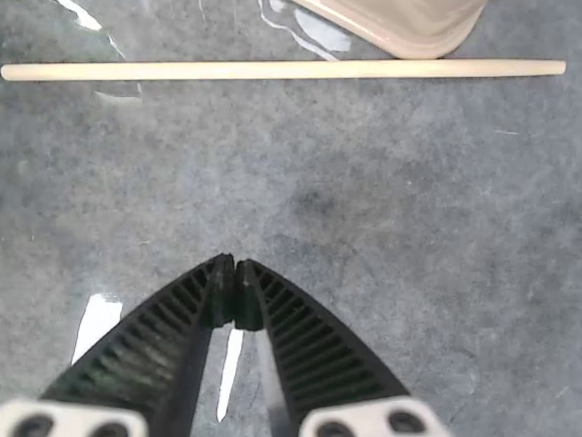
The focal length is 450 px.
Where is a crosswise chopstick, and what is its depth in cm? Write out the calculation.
Pixel: (281, 71)
Edges: (0, 73), (565, 67)
Span in the image = sqrt((565 - 0)^2 + (73 - 67)^2) = 565 px
Physical span ≈ 19.9 cm
Depth = focal length * physical span / span in the image = 450 * 19.9 / 565 = 15.8 cm
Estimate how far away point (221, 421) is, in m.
0.17
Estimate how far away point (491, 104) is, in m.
0.15
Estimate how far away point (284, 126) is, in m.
0.16
